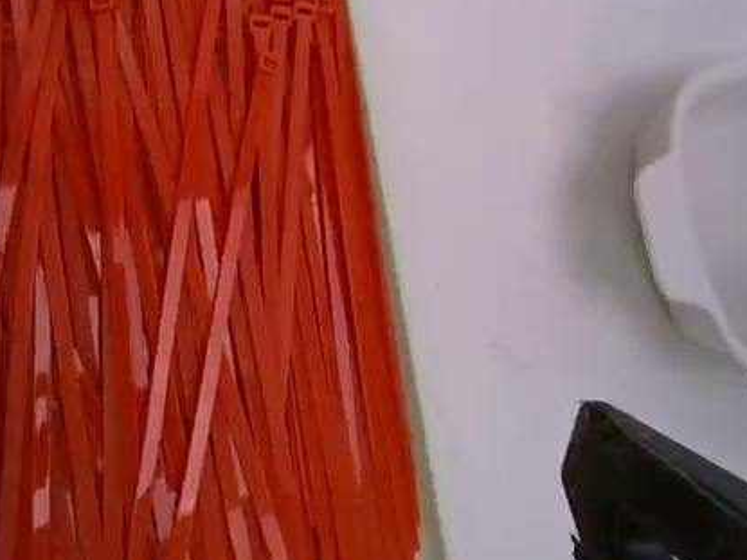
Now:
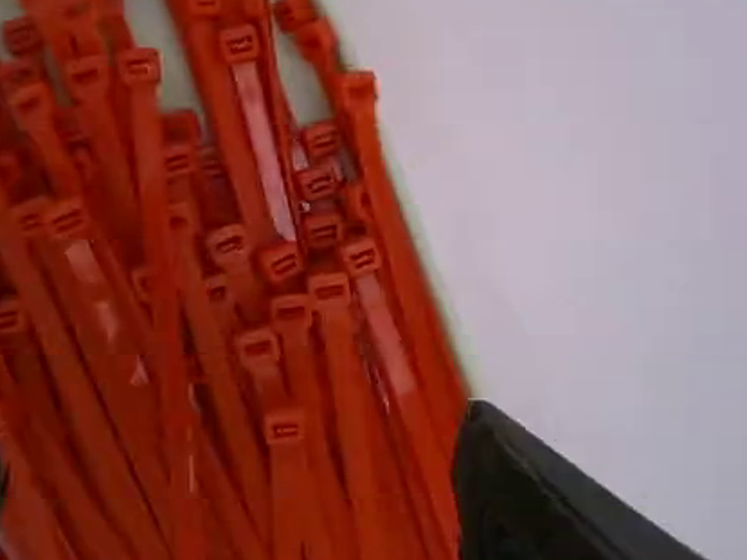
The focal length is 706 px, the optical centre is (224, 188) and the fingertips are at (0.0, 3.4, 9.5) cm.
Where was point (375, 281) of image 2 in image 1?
[327, 22]
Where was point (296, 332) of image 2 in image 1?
[282, 25]
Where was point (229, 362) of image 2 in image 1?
[243, 29]
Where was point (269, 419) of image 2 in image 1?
[261, 57]
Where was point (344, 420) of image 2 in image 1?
[298, 78]
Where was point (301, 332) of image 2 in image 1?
[285, 25]
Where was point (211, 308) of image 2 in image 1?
[239, 1]
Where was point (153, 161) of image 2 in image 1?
out of view
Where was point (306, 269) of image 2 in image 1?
[291, 4]
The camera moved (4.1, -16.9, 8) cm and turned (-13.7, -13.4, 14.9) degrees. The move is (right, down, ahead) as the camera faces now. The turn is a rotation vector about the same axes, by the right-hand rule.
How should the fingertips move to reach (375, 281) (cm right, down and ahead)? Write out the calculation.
Same point in image 1: (327, 22)
Lens distortion: small
Corrected for the turn = (327, 22) rotated by (13.7, 13.4, -14.9) degrees = (444, -235)
Disparity in y = -235 - 281 = -516 px
Pixels from centre = -235 - 188 = -423 px
Depth = (focal length * move down - pixels from centre * move ahead) / disparity = (706 * (-16.9) - (-423) * 8) / (-516) = (-11931.4 - (-3384)) / (-516) = -8547.4 / (-516) = 16.6 cm
Right of the camera = (x - centre x) * depth / focal length = (375 - 224) * 16.6 / 706 = 3.6 cm
Down from the camera = (y - centre y) * depth / focal length = (281 - 188) * 16.6 / 706 = 2.2 cm
From the fingertips = (right, down, depth) - fingertips = (3.6, 2.2, 16.6) - (0.0, 3.4, 9.5) = (3.6, -1.2, 7.1) cm
Would the fingertips close on that exact spot? no
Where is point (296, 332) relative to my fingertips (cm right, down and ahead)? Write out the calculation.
Same point in image 1: (282, 25)
Lens distortion: small
Corrected for the turn = (282, 25) rotated by (13.7, 13.4, -14.9) degrees = (392, -212)
Disparity in y = -212 - 332 = -544 px
Pixels from centre = -212 - 188 = -400 px
Depth = (focal length * move down - pixels from centre * move ahead) / disparity = (706 * (-16.9) - (-400) * 8) / (-544) = (-11931.4 - (-3200)) / (-544) = -8731.4 / (-544) = 16.1 cm
Right of the camera = (x - centre x) * depth / focal length = (296 - 224) * 16.1 / 706 = 1.6 cm
Down from the camera = (y - centre y) * depth / focal length = (332 - 188) * 16.1 / 706 = 3.3 cm
From the fingertips = (right, down, depth) - fingertips = (1.6, 3.3, 16.1) - (0.0, 3.4, 9.5) = (1.6, -0.1, 6.6) cm
Would the fingertips close on that exact spot? no
